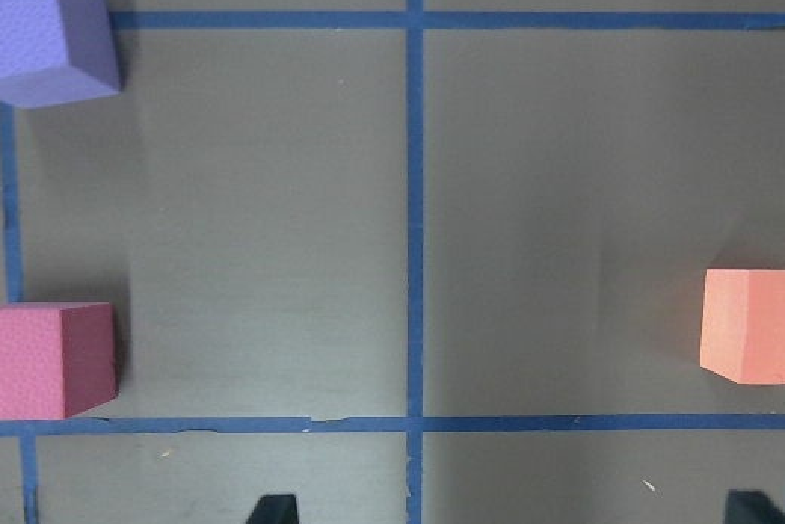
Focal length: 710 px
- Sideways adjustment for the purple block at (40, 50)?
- Left 8.8 inches
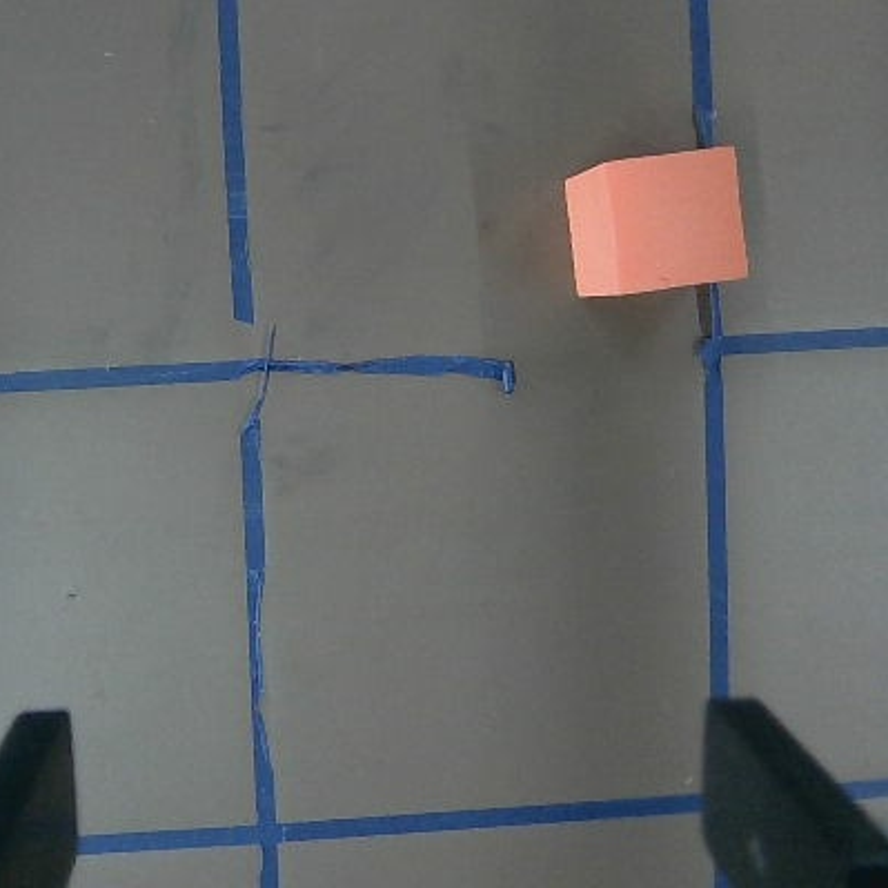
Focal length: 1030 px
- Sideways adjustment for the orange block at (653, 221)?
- Right 5.5 inches
